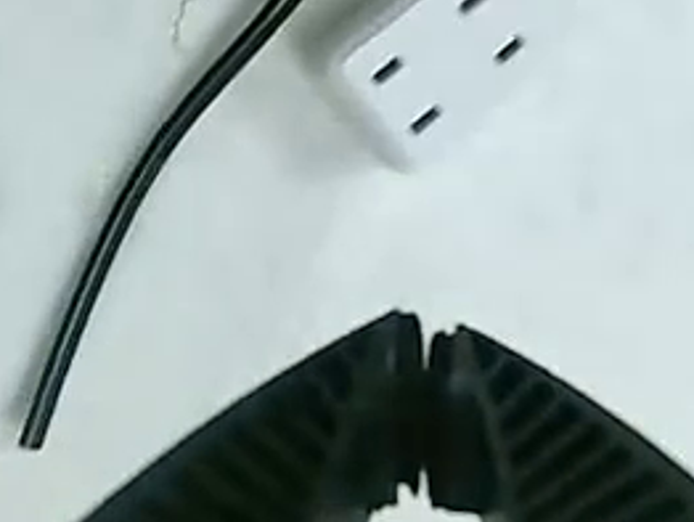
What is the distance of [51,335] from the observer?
0.258 meters

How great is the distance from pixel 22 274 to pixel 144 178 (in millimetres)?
32

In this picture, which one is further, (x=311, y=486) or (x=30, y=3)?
(x=30, y=3)

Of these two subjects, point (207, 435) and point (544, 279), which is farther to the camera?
point (544, 279)

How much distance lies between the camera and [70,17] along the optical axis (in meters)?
0.241

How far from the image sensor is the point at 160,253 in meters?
0.255

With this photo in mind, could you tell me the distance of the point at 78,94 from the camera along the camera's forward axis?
24.5 cm

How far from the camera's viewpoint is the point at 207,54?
24.5 cm

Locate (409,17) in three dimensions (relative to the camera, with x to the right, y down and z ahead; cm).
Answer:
(1.2, -4.6, 22.4)

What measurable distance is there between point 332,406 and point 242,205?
14.3cm

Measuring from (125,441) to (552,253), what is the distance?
0.101m

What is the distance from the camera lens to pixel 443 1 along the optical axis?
22.6cm

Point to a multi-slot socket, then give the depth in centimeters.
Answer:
[446, 56], 22.6 centimeters

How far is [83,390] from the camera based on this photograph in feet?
0.861

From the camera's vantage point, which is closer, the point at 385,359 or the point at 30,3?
the point at 385,359

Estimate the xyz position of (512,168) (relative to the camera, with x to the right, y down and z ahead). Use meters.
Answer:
(0.036, -0.020, 0.259)

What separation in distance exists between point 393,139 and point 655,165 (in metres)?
0.070

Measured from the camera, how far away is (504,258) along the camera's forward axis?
0.264 meters
